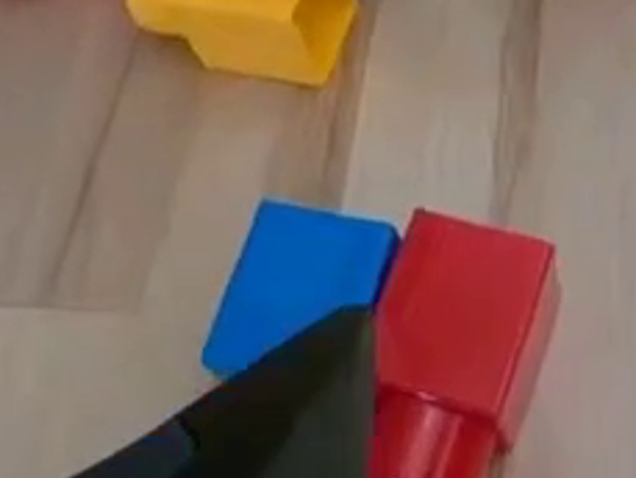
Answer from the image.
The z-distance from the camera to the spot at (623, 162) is 21.5 centimeters.
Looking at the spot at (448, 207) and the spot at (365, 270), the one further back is the spot at (448, 207).
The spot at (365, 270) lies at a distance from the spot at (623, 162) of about 7.6 centimeters.
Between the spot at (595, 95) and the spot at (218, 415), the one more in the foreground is the spot at (218, 415).
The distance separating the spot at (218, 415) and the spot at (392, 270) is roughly 10.9 centimeters.
